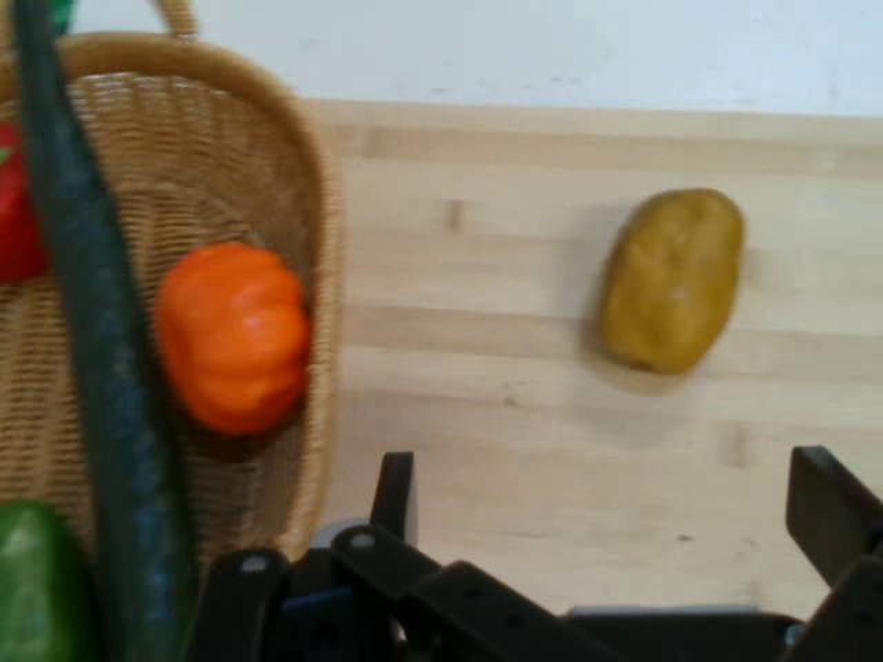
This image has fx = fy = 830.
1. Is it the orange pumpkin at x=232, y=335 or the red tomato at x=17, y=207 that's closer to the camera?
The orange pumpkin
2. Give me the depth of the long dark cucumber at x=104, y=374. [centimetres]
36.0 cm
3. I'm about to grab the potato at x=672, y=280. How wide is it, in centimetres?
5.8 cm
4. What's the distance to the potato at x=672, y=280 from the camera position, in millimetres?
365 mm
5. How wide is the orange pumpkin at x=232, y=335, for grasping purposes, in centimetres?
6.8 cm
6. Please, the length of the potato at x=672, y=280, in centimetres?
8.7 cm
